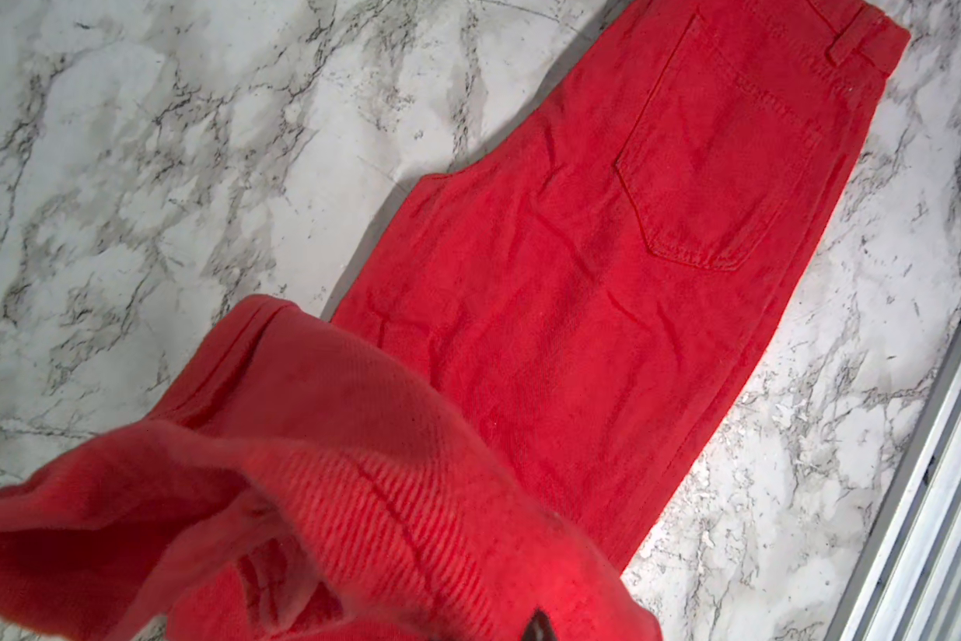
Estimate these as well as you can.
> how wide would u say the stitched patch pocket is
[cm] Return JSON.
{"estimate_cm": 11.8}
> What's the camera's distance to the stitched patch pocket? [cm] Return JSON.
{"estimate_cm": 36.4}
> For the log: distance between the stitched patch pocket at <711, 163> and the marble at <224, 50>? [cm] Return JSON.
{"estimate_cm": 33.3}
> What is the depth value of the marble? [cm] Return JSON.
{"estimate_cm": 33.6}
